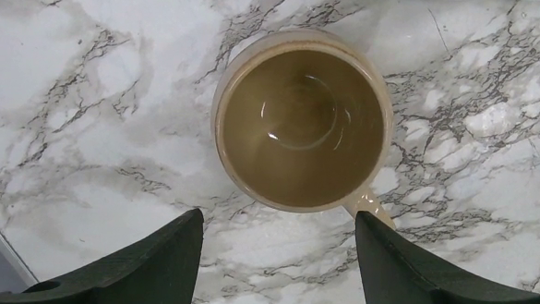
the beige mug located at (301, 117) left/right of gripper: right
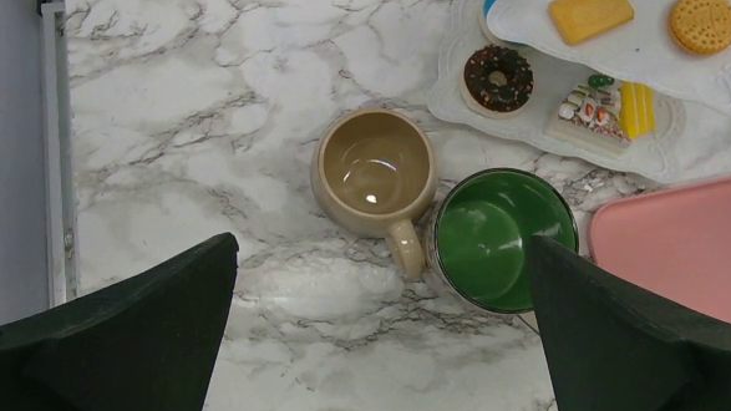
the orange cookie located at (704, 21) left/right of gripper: right
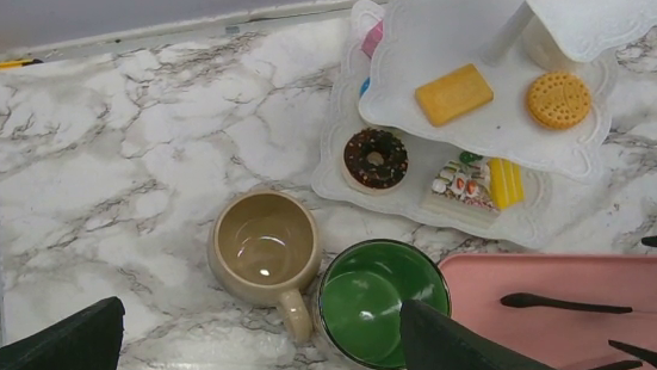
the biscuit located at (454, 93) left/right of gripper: right
